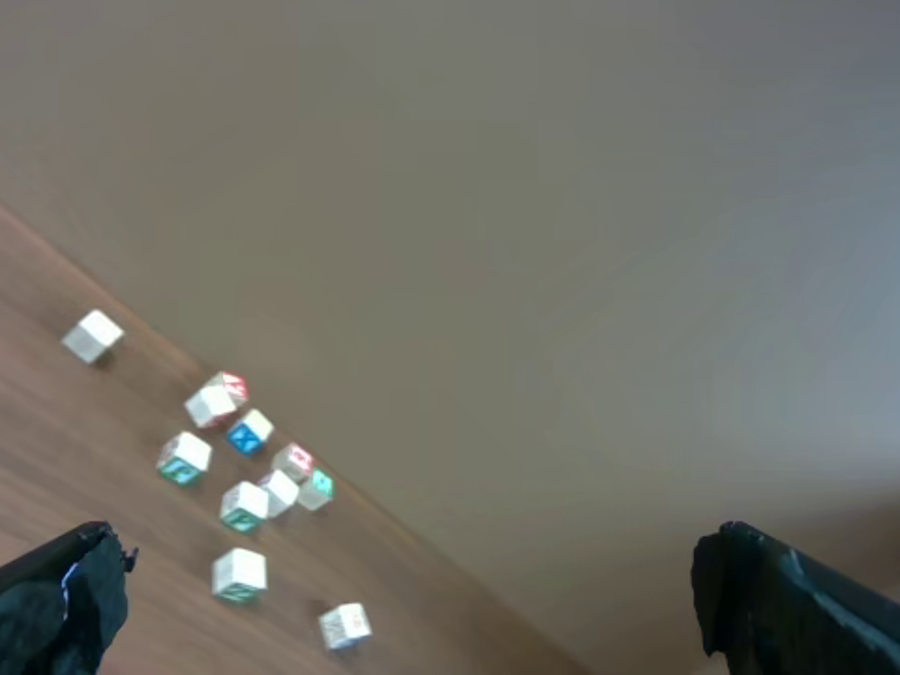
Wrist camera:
(1) If the green-faced cube seen at x=240, y=570 tows the pale wooden cube seen at x=94, y=334 behind it, which way is the pair heading in the image, left or right?
Solution: right
(2) If a gradient fades the image to black at its top edge, which of the pale wooden cube seen at x=94, y=334 or the green-faced cube seen at x=240, y=570 would be dimmed more?
Solution: the pale wooden cube
(3) If the arm is centered on the green-faced cube seen at x=240, y=570 and needs to be centered on the pale wooden cube seen at x=94, y=334, does it move right or left in the camera view?
Solution: left
